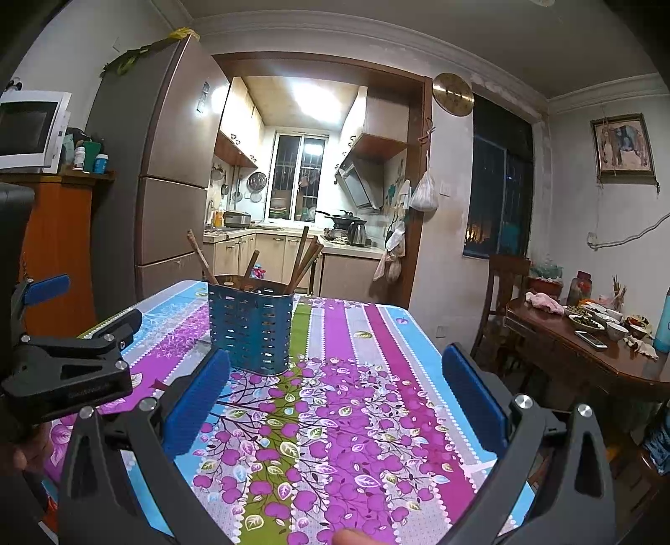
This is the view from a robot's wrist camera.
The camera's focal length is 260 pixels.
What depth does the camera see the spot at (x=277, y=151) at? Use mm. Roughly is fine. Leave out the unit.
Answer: 3422
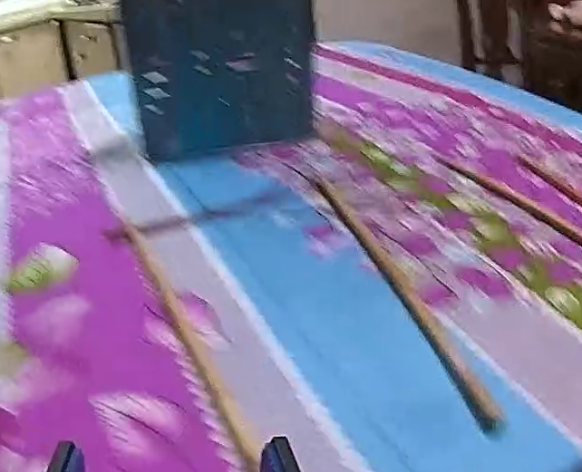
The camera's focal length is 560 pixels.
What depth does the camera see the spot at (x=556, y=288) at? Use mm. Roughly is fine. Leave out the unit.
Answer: 273
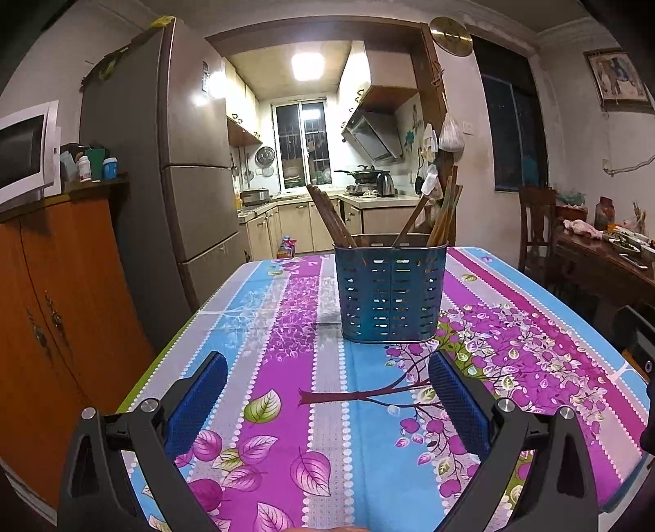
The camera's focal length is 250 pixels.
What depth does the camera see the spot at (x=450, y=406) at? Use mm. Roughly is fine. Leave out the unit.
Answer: 85
